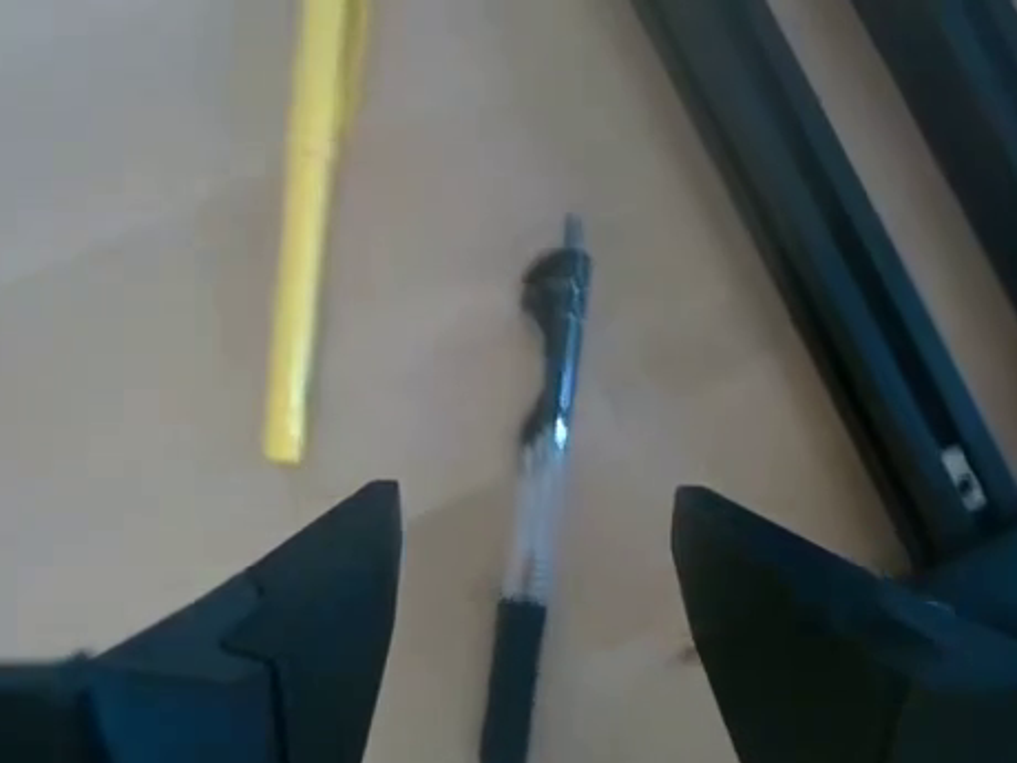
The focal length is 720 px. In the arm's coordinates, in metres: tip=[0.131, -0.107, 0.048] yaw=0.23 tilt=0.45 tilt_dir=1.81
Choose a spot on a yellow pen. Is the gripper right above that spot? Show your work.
Yellow pen: pixel (332, 85)
Where the gripper would land: (522, 499)
Error right in the picture ≈ -0.049 m
Error up in the picture ≈ 0.106 m
Picture right, in the arm's axes = (cos(yaw), sin(yaw)) = (cos(0.23), sin(0.23)) = (0.974, 0.228)
Picture up, in the arm's axes = (-sin(yaw), cos(yaw)) = (-0.228, 0.974)
Move = error right × picture right + error up × picture up = -0.049 × (0.974, 0.228) + 0.106 × (-0.228, 0.974) = (-0.072, 0.092) m
Target = tip + move = (0.131, -0.107) + (-0.072, 0.092) = (0.059, -0.015) m
Length of the move = √((-0.072)² + 0.092²) = 0.117 m
Lined up (within 0.02 m)? 0.117 ≥ 0.02, so no
